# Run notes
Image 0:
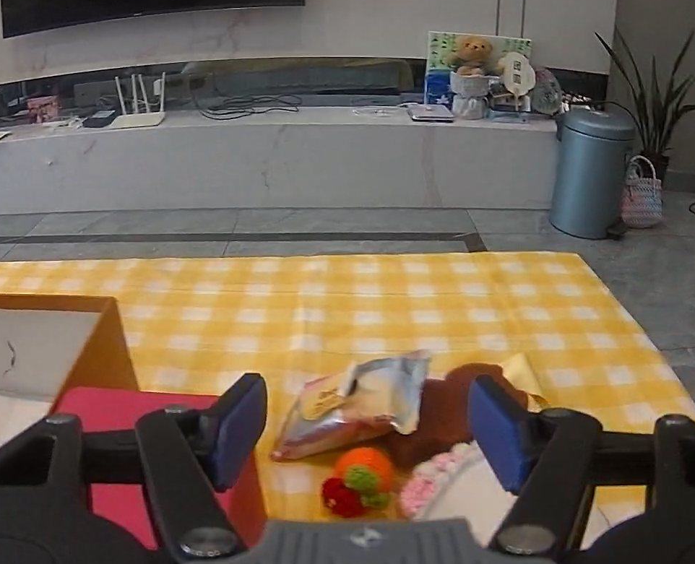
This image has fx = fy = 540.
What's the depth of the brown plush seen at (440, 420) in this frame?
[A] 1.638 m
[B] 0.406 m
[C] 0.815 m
B
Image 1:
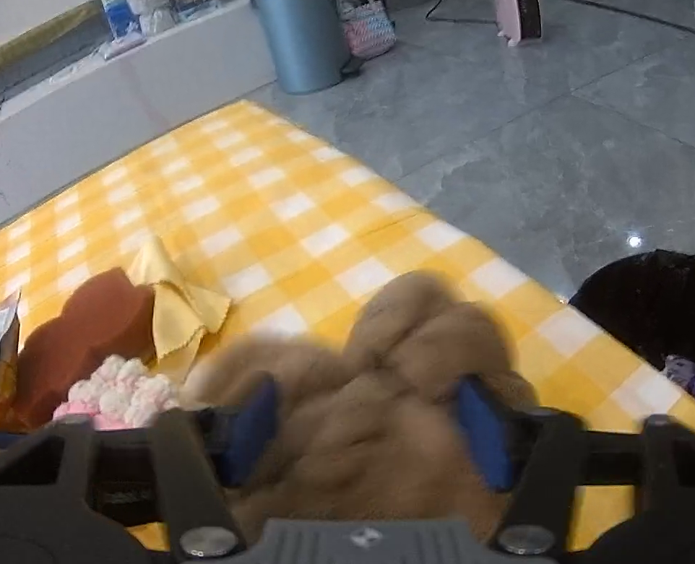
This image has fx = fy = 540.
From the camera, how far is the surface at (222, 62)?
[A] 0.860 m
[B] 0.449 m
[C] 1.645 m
C
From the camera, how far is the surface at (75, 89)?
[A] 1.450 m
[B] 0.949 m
A
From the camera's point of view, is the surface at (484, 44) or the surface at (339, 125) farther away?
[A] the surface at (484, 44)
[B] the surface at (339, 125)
A
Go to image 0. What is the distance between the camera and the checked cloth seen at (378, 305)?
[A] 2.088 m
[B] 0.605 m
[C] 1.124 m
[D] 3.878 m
B
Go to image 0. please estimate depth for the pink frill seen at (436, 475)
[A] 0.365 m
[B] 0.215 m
A
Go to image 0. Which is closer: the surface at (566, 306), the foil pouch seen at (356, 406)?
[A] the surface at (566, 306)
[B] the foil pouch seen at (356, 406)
B
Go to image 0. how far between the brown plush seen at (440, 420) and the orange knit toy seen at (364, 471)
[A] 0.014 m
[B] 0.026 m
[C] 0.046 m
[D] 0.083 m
D
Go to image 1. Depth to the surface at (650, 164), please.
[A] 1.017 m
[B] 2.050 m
A
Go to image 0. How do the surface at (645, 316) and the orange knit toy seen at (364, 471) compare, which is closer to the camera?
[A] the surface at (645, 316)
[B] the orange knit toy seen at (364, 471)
B
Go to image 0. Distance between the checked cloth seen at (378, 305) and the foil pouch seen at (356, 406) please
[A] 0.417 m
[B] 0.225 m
B
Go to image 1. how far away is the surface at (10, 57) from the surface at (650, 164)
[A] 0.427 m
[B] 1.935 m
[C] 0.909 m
B
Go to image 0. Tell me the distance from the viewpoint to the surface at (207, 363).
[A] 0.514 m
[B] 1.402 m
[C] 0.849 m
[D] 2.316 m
A
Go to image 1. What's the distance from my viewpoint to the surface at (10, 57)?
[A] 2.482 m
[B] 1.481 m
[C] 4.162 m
B
